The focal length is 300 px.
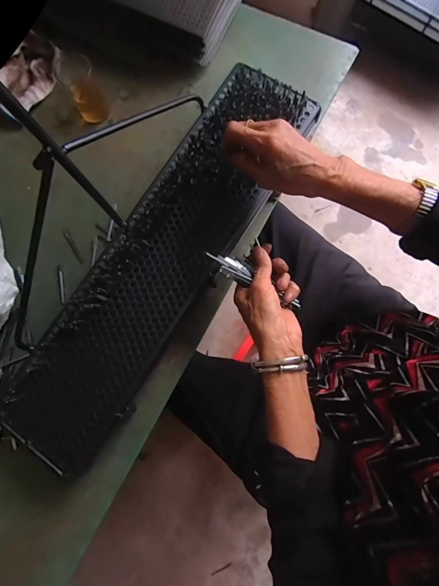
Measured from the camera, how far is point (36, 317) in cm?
47.6

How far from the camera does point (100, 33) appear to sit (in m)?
0.548

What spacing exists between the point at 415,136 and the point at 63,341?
1401 mm

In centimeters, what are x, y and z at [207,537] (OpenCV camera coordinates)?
(-3.9, 76.5, 94.1)

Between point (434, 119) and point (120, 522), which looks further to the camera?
point (434, 119)

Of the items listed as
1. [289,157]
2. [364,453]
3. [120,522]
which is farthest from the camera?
[120,522]

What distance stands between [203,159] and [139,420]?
38.5 cm

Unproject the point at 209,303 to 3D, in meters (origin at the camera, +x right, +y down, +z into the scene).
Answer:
(-0.016, 0.016, 0.471)

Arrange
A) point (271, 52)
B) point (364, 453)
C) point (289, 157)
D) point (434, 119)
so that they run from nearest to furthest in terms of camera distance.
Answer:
point (364, 453) → point (289, 157) → point (271, 52) → point (434, 119)

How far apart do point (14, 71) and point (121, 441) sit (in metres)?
0.645

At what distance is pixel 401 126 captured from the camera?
116.9cm

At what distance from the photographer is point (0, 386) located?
1.495 feet

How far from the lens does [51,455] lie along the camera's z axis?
41.1 cm

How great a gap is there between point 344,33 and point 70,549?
173.6 centimetres

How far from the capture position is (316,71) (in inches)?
21.35

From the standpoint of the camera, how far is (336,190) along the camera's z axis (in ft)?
1.123

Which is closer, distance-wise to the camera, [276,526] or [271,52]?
[276,526]

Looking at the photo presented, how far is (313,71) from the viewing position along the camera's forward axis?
21.41 inches

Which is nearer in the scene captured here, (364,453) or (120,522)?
(364,453)

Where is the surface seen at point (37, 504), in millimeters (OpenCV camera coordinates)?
(-263, 305, 433)

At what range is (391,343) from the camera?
38.0 centimetres

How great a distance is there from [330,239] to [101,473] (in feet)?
3.334

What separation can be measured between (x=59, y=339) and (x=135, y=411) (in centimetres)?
15.0
